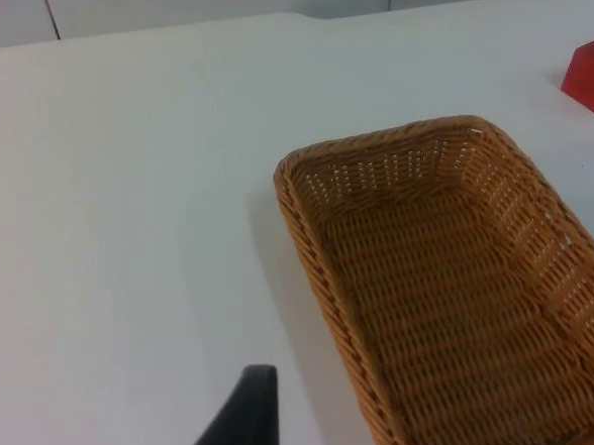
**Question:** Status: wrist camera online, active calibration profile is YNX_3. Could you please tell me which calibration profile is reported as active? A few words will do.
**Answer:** Calibration profile YNX_3

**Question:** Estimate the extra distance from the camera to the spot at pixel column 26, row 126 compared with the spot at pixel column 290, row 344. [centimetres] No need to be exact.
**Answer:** Relative to the spot at pixel column 290, row 344, the spot at pixel column 26, row 126 is further back by 17 cm.

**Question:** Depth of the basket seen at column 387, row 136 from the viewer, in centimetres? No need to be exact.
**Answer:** The distance from the camera to the basket seen at column 387, row 136 is 51 cm.

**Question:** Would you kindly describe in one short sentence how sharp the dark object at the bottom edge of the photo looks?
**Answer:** The dark object at the bottom edge looks blurry and out of focus.

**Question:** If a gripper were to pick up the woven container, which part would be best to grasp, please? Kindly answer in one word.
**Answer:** Rim

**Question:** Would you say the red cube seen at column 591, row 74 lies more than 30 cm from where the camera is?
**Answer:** Yes.

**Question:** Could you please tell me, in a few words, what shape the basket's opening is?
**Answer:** Rectangular with rounded corners

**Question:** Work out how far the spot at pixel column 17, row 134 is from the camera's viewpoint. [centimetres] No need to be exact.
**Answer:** The camera is separated from the spot at pixel column 17, row 134 by 61 cm.

